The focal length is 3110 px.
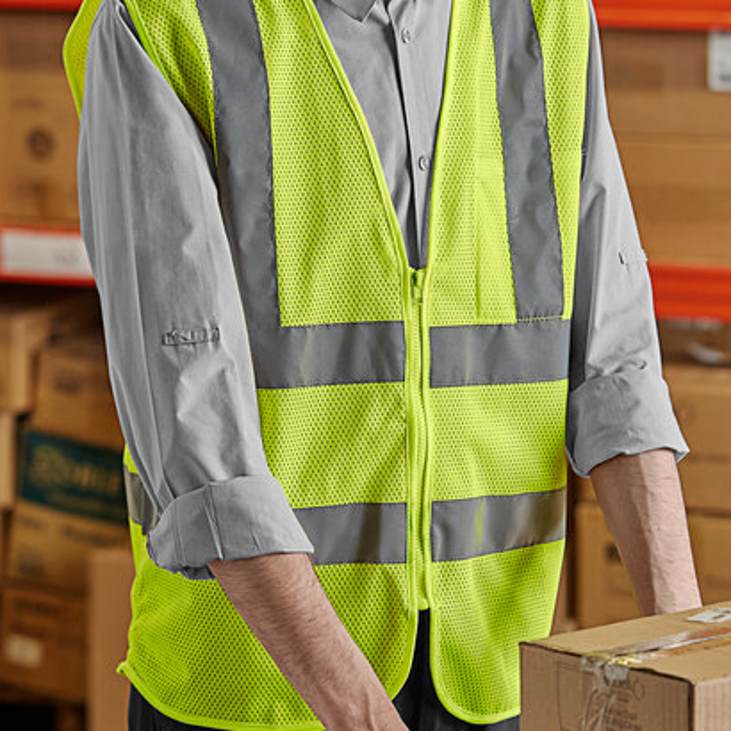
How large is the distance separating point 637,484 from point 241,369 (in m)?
0.47

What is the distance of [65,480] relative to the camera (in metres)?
6.85

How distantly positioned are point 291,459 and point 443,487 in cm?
17

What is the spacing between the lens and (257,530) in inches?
103

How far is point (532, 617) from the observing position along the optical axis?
10.4 ft

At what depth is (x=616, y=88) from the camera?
5.86 meters

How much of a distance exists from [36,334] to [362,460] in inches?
154

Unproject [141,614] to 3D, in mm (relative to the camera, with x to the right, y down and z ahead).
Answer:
(-226, 252, 3145)

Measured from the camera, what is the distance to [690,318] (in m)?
5.83

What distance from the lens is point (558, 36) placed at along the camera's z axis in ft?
10.1

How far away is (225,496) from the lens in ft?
8.62

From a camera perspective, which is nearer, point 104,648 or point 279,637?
point 279,637

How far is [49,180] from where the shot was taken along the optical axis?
21.4 ft

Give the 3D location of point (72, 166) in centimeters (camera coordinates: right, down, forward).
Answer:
(-61, -41, 648)

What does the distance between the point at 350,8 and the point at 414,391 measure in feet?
1.21

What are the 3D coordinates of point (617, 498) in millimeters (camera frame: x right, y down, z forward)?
(244, 128, 2999)

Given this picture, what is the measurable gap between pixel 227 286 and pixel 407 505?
1.25 feet

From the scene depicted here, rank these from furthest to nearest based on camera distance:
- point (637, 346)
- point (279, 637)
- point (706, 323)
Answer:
point (706, 323)
point (637, 346)
point (279, 637)

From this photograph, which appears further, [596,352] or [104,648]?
[104,648]

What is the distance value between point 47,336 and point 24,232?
0.46 metres

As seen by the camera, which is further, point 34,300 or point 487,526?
point 34,300

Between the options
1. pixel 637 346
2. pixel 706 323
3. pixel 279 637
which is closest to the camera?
pixel 279 637

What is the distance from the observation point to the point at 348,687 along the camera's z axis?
2.58 meters
